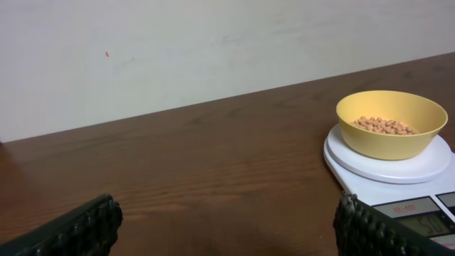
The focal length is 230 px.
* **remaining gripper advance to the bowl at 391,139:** 5.9in.
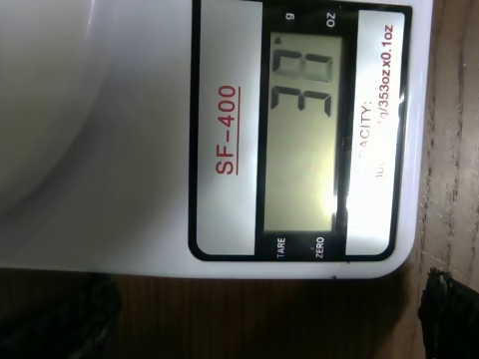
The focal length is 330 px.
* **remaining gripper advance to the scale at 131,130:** 0.4in.
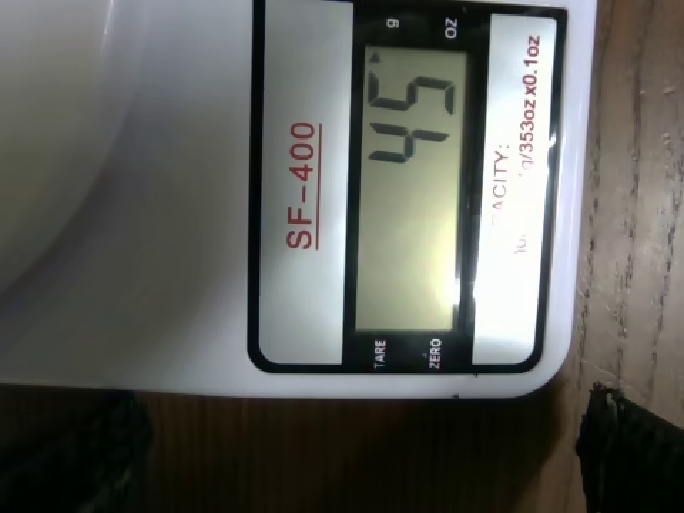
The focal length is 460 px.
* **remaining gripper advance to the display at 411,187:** 0.5in.
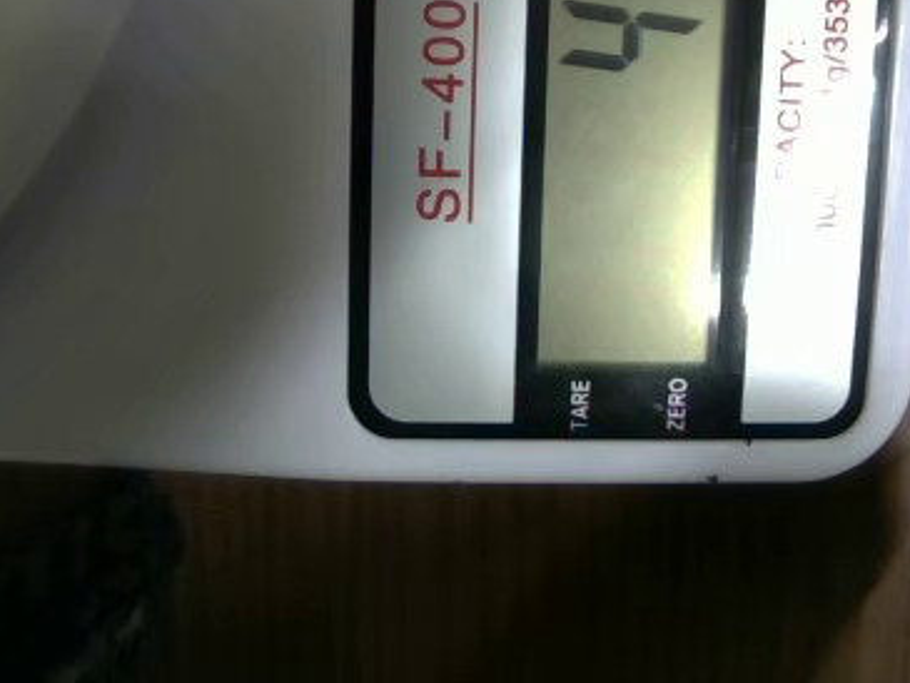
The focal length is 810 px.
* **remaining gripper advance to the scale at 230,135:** 0.4in.
